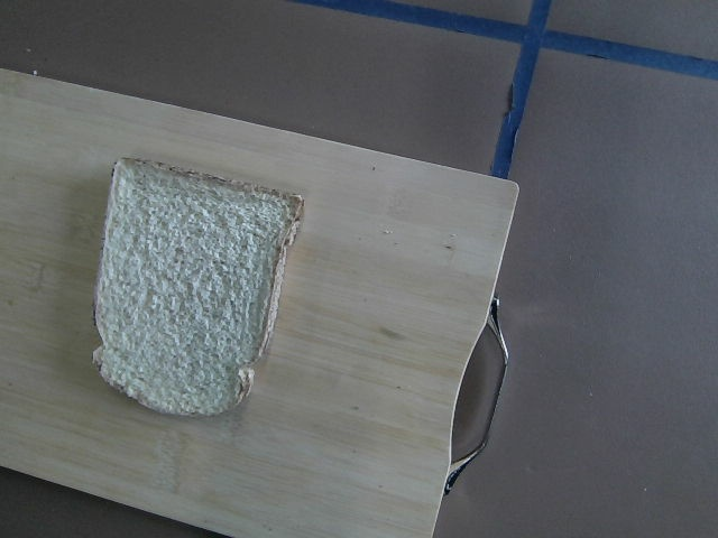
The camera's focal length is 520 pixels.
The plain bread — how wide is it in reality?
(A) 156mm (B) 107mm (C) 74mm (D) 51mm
B

